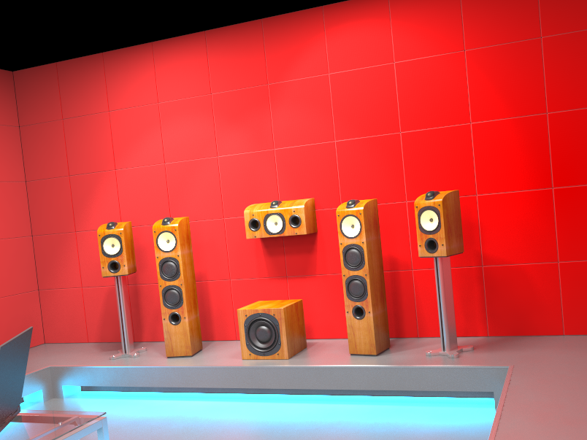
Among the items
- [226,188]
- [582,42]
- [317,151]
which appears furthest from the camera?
[226,188]

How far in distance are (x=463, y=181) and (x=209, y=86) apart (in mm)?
2149

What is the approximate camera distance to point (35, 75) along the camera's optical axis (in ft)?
19.4

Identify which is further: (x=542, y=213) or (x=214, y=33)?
(x=214, y=33)

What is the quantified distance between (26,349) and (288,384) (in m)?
2.35

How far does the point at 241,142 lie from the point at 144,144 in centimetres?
90

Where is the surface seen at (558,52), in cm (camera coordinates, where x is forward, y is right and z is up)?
(422, 174, 110)

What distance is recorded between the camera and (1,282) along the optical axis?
5672 mm

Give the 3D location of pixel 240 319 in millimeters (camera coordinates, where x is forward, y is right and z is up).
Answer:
(4549, -371, -698)

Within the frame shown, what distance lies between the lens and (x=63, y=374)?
4.96 m

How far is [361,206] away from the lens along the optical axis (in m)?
4.26

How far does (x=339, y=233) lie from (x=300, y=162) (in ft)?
2.84

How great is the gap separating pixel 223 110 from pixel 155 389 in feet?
7.29

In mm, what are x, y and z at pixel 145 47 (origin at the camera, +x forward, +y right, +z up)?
(5443, -1219, 1428)

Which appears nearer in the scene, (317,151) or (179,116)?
(317,151)

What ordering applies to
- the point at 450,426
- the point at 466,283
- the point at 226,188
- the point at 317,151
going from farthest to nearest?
the point at 226,188
the point at 317,151
the point at 466,283
the point at 450,426

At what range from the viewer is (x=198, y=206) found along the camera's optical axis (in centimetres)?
533

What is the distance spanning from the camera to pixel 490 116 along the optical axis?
4.41m

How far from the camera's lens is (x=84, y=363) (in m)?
5.00

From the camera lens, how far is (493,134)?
441cm

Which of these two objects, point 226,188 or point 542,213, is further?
point 226,188

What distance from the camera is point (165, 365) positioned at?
4.61 metres

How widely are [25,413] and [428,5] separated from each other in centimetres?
367
